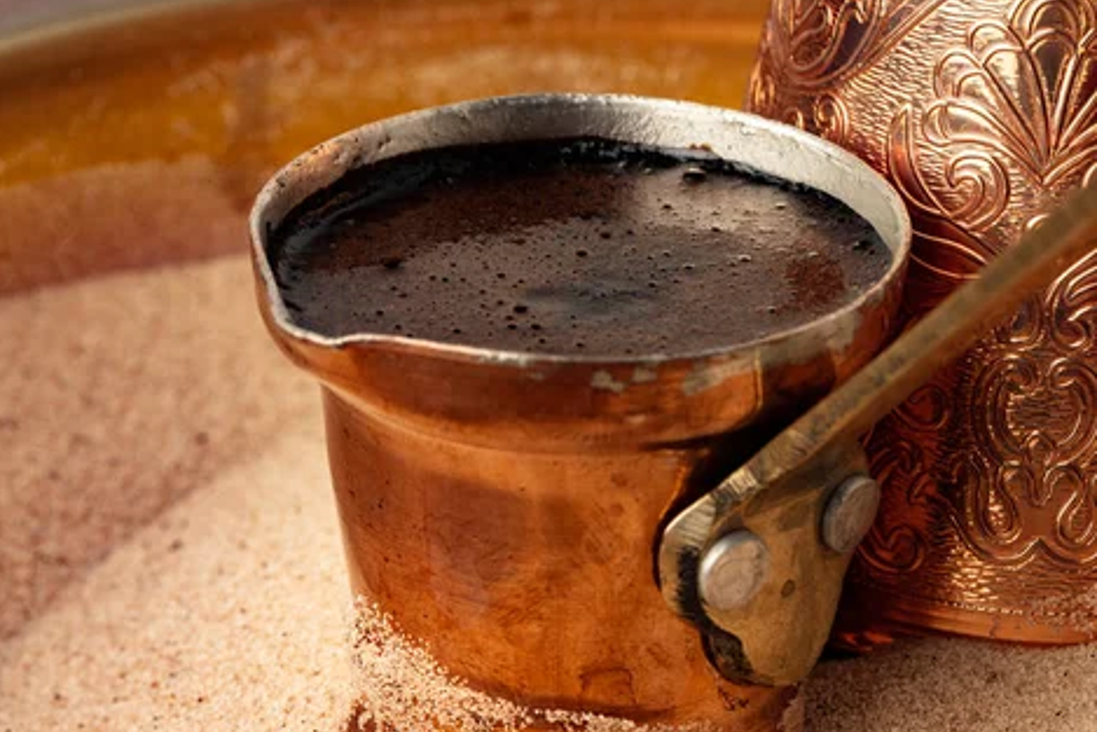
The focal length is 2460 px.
The pot rim at 616,127 appears at a camera distance of 11.4 in.
The physical length of the pot rim at 616,127 comes to roughly 3.0 in.
